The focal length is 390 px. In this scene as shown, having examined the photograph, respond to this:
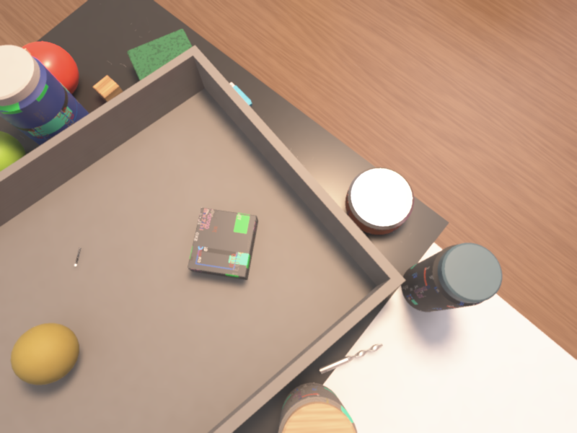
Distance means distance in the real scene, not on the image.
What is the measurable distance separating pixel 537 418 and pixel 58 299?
59.9 centimetres

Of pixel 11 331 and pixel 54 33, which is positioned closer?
pixel 11 331

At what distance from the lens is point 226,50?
1324 mm

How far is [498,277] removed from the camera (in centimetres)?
35.8

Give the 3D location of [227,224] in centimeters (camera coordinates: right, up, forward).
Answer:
(-7.7, -1.0, 49.0)

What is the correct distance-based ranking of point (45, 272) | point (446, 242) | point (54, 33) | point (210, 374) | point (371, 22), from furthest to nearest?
point (371, 22) > point (446, 242) > point (54, 33) > point (45, 272) > point (210, 374)

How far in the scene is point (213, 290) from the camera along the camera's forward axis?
49.4 cm

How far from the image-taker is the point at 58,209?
527 mm

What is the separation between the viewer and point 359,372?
46.9 cm

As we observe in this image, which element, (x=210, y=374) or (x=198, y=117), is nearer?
(x=210, y=374)

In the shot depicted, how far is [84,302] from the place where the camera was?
1.613 feet

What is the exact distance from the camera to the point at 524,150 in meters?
1.206

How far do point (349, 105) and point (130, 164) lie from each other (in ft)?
2.875

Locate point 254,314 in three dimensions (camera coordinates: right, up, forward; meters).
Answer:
(-0.043, -0.122, 0.485)

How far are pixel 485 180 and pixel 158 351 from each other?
107.0 centimetres

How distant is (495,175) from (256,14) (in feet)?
3.163

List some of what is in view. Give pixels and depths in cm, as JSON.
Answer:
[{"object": "ball", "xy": [45, 353], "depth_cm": 41.6}, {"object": "can", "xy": [379, 200], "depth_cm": 49.2}, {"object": "box", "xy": [223, 243], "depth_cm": 48.3}]

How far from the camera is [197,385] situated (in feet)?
1.518
